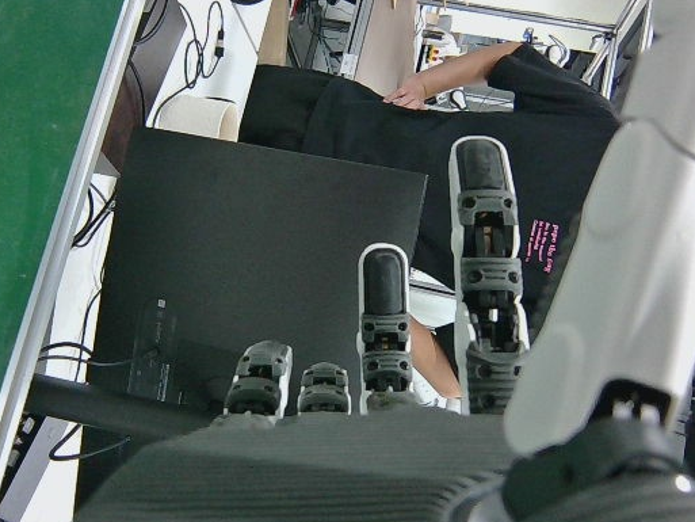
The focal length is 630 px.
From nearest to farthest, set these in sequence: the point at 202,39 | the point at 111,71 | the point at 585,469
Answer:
the point at 585,469
the point at 111,71
the point at 202,39

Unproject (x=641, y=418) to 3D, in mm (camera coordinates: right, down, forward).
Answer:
(33, 18, 72)

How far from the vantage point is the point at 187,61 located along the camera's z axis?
38.03 inches

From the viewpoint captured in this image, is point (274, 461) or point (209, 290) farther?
point (209, 290)

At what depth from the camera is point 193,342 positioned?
2.121ft

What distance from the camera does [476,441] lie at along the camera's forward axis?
8.7 centimetres

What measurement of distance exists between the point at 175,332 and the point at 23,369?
394mm

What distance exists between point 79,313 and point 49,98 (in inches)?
24.90

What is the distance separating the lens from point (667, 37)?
7.5 cm

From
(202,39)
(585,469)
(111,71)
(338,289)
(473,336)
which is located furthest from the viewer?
(202,39)

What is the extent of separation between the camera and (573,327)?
7.6 centimetres

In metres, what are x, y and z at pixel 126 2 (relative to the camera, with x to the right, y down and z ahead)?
(-0.098, -0.115, 0.277)

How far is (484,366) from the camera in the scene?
0.180m

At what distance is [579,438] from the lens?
0.069 meters

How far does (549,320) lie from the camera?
8.1cm

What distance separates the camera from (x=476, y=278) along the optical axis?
18.7 centimetres

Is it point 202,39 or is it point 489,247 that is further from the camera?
point 202,39

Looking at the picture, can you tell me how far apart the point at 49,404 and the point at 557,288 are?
592mm

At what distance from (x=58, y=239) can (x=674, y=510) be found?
259 mm

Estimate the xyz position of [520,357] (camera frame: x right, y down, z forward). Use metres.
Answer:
(0.048, 0.027, 0.176)

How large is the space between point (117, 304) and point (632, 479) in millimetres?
658
